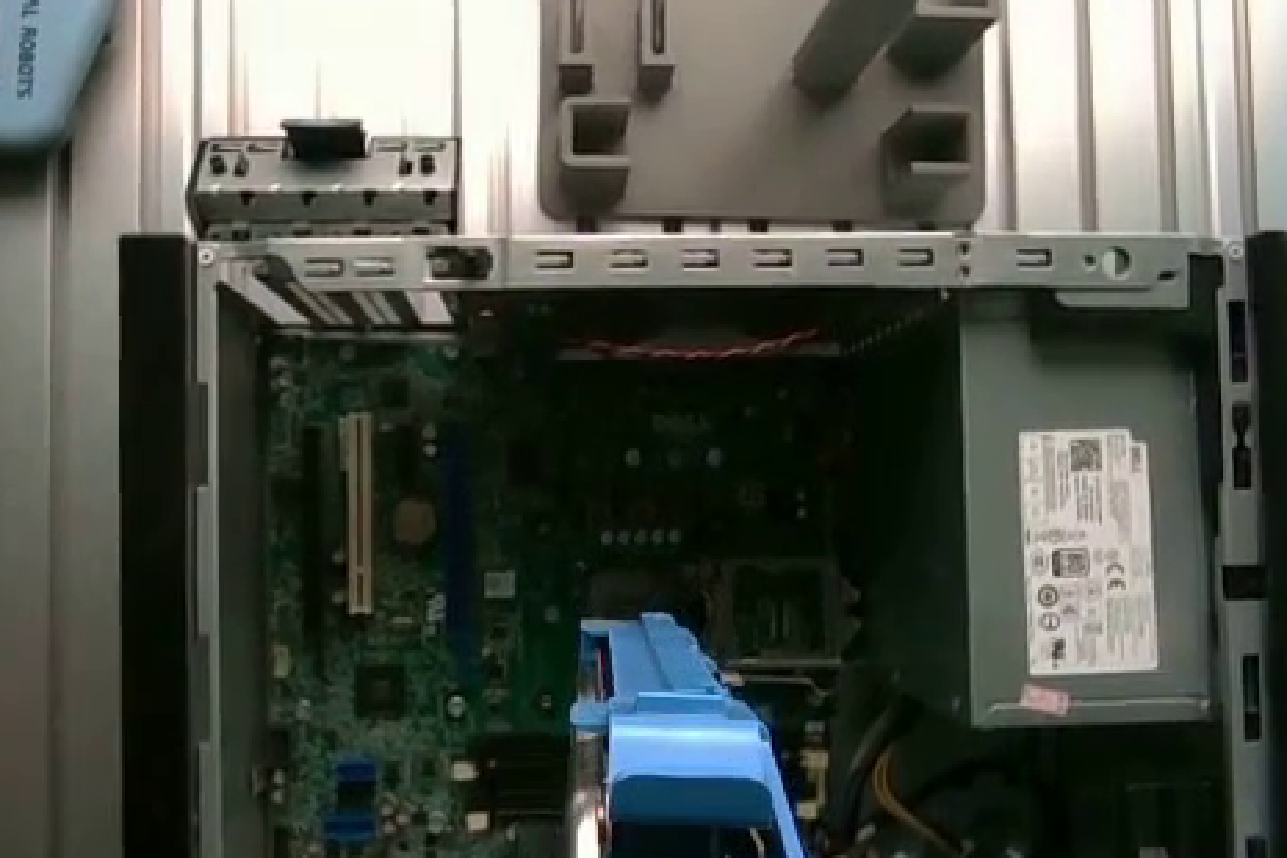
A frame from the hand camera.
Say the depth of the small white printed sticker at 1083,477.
34.7 centimeters

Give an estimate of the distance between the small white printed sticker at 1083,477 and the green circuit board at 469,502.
24.6 centimeters

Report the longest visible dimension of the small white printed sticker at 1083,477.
7.7 centimeters

